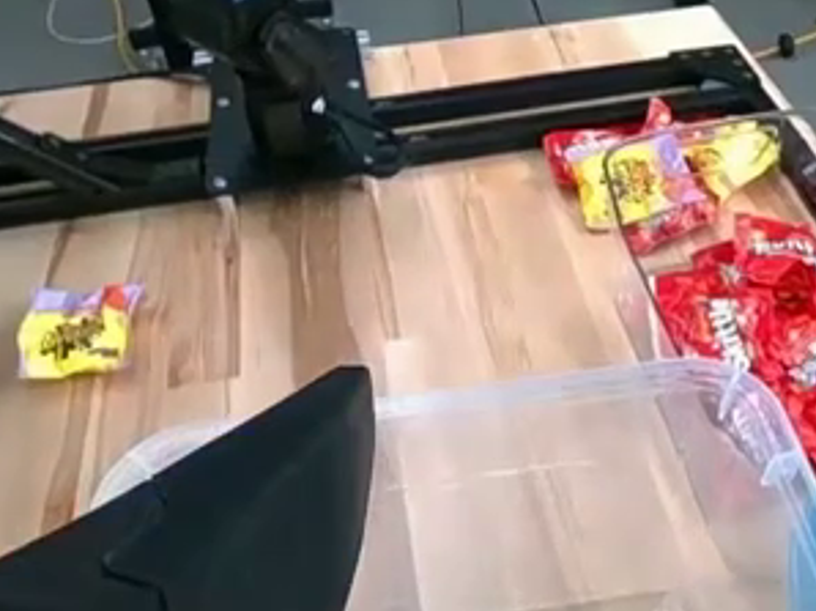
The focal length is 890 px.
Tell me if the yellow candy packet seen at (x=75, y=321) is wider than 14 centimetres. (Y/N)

N

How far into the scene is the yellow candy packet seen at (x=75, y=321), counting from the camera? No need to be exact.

55 centimetres

